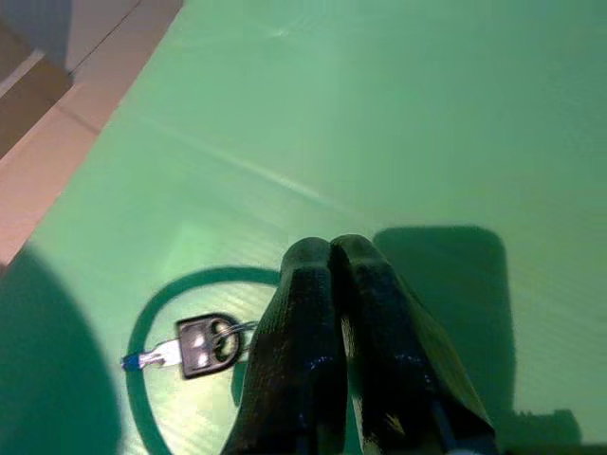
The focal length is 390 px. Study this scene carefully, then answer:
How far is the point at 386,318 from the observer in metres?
0.06

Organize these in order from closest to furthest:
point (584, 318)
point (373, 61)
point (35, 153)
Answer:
point (584, 318)
point (373, 61)
point (35, 153)

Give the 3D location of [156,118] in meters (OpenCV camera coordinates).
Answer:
(-0.060, -0.043, 0.155)

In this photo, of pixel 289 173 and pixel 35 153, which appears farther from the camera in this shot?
pixel 35 153

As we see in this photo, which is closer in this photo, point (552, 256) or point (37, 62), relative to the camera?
point (552, 256)

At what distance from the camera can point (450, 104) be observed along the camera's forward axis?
15.3 centimetres

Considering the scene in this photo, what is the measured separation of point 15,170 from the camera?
780 mm

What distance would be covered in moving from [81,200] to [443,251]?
137mm

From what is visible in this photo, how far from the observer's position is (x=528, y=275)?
5.29 inches

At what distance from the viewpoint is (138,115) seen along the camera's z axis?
0.16 metres

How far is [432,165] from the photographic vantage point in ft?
0.48

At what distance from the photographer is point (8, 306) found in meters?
0.14

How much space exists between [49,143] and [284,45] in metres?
0.82

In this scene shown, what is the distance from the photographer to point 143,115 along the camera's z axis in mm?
156

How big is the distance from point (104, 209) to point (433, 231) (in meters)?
0.12

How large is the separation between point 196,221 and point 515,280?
0.380 feet

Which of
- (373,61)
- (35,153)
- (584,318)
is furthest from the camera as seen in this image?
(35,153)

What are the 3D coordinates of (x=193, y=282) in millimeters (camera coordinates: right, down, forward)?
(-39, 21, 135)

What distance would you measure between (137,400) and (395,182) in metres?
0.12

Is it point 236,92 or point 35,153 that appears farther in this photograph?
point 35,153

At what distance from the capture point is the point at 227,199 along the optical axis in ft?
0.47

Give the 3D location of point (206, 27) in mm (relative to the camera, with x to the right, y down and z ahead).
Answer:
(-43, -86, 167)

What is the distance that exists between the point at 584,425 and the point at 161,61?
204 mm
